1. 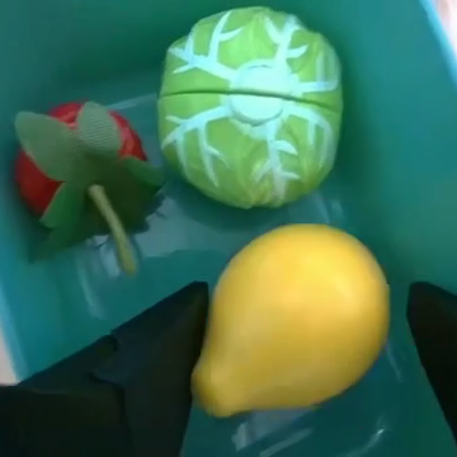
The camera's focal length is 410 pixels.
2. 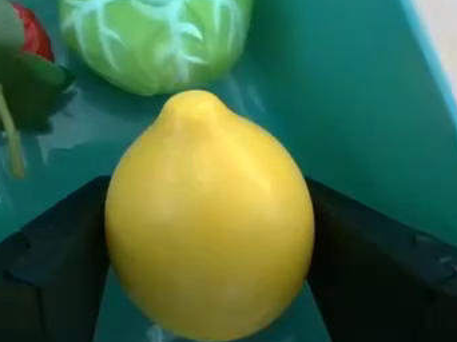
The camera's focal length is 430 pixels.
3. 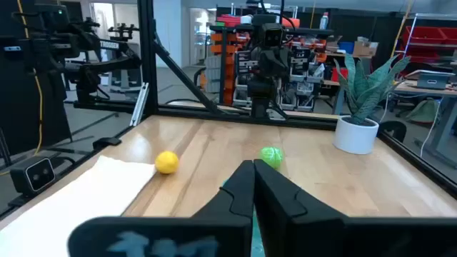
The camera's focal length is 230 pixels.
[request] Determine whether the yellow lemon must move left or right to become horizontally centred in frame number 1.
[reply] left
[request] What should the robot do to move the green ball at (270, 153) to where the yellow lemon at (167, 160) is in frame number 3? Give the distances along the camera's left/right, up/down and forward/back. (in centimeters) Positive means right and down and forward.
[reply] [-18.7, 1.0, -3.3]
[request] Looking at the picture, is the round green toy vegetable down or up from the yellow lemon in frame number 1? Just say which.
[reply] up
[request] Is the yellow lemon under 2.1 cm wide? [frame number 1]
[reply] No
